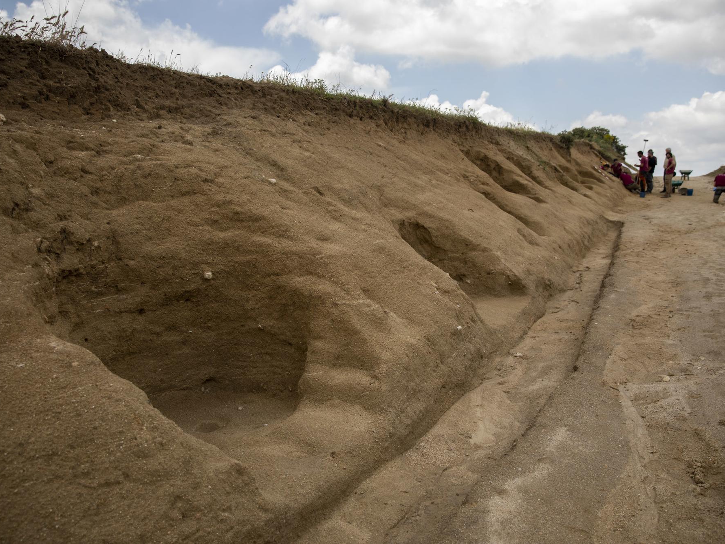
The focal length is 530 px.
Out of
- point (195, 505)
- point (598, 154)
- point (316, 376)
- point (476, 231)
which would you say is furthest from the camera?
point (598, 154)

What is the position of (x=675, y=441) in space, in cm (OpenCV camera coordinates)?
(189, 102, 316)

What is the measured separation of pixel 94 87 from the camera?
15.3ft

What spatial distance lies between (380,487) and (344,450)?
0.94 ft

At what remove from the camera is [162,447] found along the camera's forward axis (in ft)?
7.95

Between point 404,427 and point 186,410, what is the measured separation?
1517mm

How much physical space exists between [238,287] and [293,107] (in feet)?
10.5

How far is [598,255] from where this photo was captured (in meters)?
8.65

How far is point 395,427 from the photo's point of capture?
3.34 metres

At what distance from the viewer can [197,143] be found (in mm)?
4565

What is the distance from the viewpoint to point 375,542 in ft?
8.64

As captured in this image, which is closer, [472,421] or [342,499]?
[342,499]

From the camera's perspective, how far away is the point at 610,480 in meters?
2.87

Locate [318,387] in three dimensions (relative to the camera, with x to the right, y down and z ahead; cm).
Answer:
(-28, 75, 343)

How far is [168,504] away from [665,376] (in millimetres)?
3566

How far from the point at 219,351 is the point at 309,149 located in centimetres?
254

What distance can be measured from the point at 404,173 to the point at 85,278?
418 cm

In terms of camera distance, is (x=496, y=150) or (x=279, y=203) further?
(x=496, y=150)

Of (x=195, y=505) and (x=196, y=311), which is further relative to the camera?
(x=196, y=311)

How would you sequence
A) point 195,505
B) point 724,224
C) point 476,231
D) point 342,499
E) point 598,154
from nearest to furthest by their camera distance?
point 195,505 → point 342,499 → point 476,231 → point 724,224 → point 598,154

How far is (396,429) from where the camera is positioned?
334 cm

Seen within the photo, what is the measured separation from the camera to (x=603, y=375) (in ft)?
13.2

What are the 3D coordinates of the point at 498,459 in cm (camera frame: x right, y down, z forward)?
(83, 114, 321)
